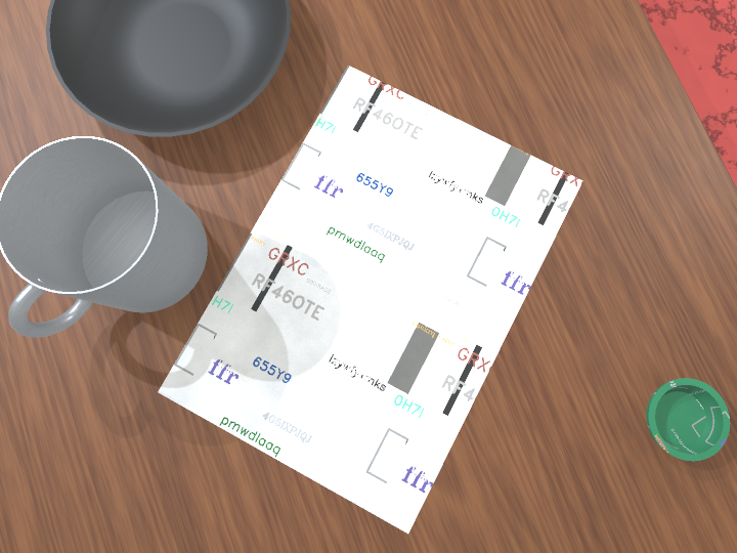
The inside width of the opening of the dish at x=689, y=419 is 1.9 inches.
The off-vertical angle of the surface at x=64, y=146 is 0°.
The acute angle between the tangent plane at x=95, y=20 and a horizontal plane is 35°.
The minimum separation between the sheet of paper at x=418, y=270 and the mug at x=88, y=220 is 0.6 inches.
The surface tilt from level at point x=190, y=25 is 0°.
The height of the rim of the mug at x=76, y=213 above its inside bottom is 4.0 inches.
